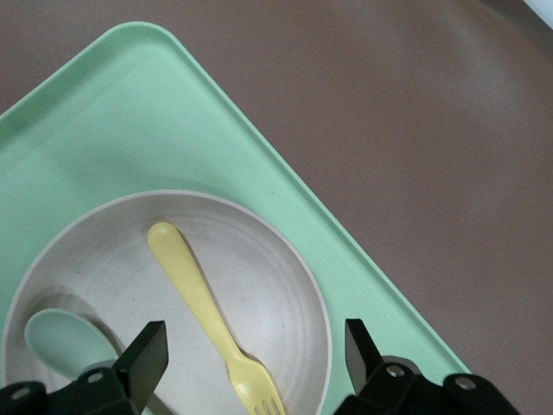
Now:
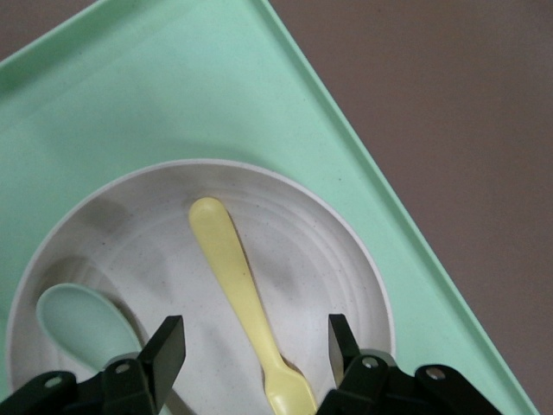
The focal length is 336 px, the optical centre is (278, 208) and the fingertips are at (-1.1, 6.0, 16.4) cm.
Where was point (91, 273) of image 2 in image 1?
[70, 299]
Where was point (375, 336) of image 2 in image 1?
[315, 321]
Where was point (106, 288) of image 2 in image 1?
[85, 310]
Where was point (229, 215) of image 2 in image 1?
[181, 235]
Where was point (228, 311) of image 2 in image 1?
[190, 316]
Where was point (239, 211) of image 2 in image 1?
[190, 230]
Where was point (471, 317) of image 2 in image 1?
[400, 296]
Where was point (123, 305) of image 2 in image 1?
[101, 323]
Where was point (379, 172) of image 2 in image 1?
[304, 185]
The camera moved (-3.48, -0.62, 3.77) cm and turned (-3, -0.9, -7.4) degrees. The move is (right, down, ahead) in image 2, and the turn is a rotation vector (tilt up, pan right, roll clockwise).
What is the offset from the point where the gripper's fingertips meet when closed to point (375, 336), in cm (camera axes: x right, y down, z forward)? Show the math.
Same point in image 1: (315, 321)
Lens distortion: small
Without the rotation = (315, 321) rotated by (3, 0.9, 7.4) degrees = (306, 306)
Parallax in x = 306 - 375 = -69 px
Pixels from centre = 306 - 278 = 28 px
Depth = (focal length * move right - pixels from centre * move ahead) / parallax = (336 * (-3.48) - 28 * 3.77) / (-69) = (-1169.28 - 105.56) / (-69) = -1274.84 / (-69) = 18.5 cm
Right of the camera = (x - centre x) * depth / focal length = (375 - 278) * 18.5 / 336 = 5.3 cm
Down from the camera = (y - centre y) * depth / focal length = (336 - 208) * 18.5 / 336 = 7.0 cm
From the fingertips = (right, down, depth) - fingertips = (5.3, 7.0, 18.5) - (-1.1, 6.0, 16.4) = (6.4, 1.0, 2.1) cm
Between the fingers? no
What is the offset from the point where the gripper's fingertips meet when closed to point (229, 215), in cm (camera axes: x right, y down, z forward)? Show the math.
Same point in image 1: (181, 235)
Lens distortion: small
Without the rotation = (181, 235) rotated by (3, 0.9, 7.4) degrees = (185, 205)
Parallax in x = 185 - 229 = -44 px
Pixels from centre = 185 - 278 = -93 px
Depth = (focal length * move right - pixels from centre * move ahead) / parallax = (336 * (-3.48) - (-93) * 3.77) / (-44) = (-1169.28 - (-350.61)) / (-44) = -818.67 / (-44) = 18.6 cm
Right of the camera = (x - centre x) * depth / focal length = (229 - 278) * 18.6 / 336 = -2.7 cm
Down from the camera = (y - centre y) * depth / focal length = (215 - 208) * 18.6 / 336 = 0.4 cm
From the fingertips = (right, down, depth) - fingertips = (-2.7, 0.4, 18.6) - (-1.1, 6.0, 16.4) = (-1.6, -5.6, 2.2) cm
Between the fingers? no
